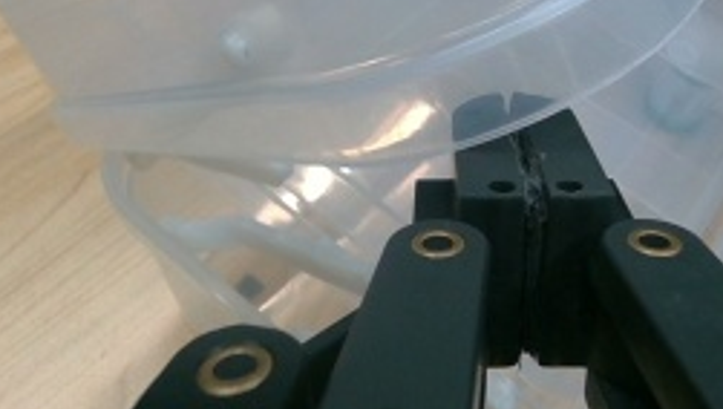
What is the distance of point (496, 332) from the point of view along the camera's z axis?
86 millimetres

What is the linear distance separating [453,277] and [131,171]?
282 millimetres

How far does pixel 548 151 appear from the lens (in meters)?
0.09

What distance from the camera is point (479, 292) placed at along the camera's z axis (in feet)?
0.22

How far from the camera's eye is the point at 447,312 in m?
0.07

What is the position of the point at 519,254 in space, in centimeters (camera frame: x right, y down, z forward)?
(2.2, 0.7, 8.4)

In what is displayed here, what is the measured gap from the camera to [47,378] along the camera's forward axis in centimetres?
27.7

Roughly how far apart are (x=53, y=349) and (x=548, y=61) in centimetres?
25.5

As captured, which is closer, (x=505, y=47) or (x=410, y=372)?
(x=410, y=372)

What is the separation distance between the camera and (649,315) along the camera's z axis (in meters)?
0.06

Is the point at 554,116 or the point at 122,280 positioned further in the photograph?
the point at 122,280

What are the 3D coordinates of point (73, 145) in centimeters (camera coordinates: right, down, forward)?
(-14.3, -3.1, 34.1)

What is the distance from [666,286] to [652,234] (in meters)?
0.01

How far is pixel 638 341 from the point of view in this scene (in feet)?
0.21

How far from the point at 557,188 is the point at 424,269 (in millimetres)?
24

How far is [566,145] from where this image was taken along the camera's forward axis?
0.308ft

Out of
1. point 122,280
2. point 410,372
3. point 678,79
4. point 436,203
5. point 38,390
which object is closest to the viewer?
point 410,372

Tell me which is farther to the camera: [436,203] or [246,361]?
[436,203]

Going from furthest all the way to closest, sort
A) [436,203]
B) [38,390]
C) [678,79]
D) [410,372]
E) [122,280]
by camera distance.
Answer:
[678,79], [122,280], [38,390], [436,203], [410,372]

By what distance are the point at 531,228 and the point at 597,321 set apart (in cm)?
1.5

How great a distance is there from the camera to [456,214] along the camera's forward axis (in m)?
0.09

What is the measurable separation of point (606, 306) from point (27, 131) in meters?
0.34

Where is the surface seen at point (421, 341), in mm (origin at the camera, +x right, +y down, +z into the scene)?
(6, 13, 62)
